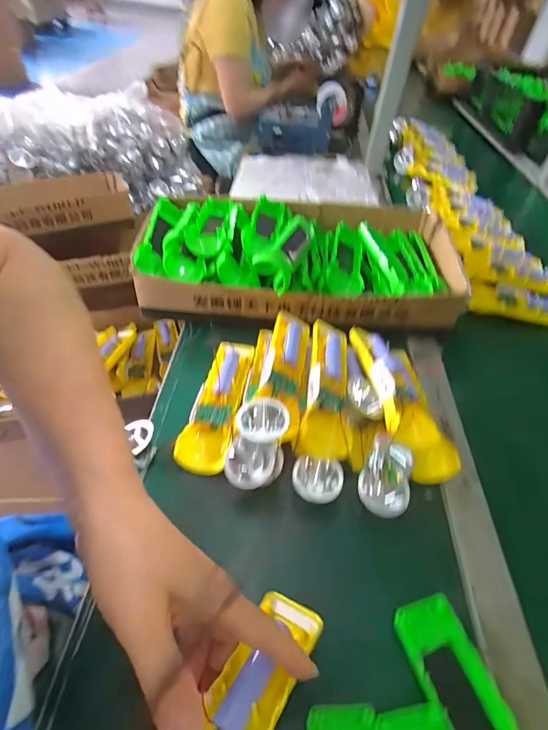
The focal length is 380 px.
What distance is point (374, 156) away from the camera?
995 mm

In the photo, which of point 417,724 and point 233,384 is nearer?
point 417,724

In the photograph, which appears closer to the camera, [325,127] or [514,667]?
[514,667]

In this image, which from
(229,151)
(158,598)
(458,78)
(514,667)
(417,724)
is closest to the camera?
(158,598)

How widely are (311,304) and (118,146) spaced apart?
844 mm

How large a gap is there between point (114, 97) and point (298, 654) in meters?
1.243

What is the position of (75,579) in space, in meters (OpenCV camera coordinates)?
(-0.192, 0.207, 0.370)

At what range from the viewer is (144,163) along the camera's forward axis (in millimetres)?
965

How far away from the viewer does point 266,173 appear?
103.2 centimetres

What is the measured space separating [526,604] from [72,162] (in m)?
1.389

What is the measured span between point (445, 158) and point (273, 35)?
1894 mm

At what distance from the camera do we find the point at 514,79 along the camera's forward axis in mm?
1550

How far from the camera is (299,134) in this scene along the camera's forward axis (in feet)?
3.230

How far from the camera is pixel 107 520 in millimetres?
197

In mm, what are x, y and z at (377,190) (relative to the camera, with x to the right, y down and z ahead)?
(258, -436, 956)

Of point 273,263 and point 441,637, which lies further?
point 273,263

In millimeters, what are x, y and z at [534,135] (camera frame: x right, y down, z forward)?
(787, -693, 1157)

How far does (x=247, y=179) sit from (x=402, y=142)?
1.529 feet

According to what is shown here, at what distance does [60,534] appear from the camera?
382 millimetres

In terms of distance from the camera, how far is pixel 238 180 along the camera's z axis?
1.083 meters

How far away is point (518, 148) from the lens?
3.904 ft

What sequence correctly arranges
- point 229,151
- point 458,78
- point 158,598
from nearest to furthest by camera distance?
point 158,598
point 229,151
point 458,78

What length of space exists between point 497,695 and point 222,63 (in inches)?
73.62
